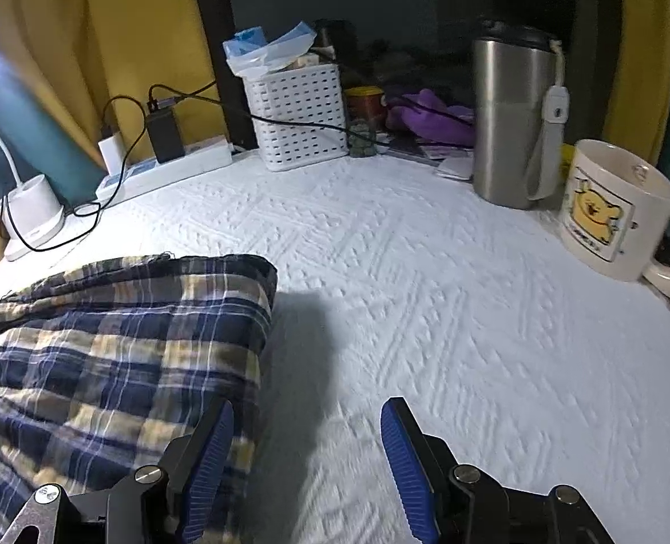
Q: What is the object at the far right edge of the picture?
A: It is a cream-coloured mug with a yellow cartoon bear on it.
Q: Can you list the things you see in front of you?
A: I see a plaid cloth, a metal tumbler, a mug, a white basket, a power strip with cables and a white textured table surface.
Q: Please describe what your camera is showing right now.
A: My open gripper is over a white textured surface with a folded plaid cloth on the left, and various household items are lined up along the back.
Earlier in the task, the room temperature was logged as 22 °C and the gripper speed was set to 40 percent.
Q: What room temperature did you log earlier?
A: The room temperature I logged was 22 °C.
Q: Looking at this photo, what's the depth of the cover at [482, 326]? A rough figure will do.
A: Approximately 8 in
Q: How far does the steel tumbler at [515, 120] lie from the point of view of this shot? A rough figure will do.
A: Approximately 9 in
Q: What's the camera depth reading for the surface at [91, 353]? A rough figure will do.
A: Approximately 6 in
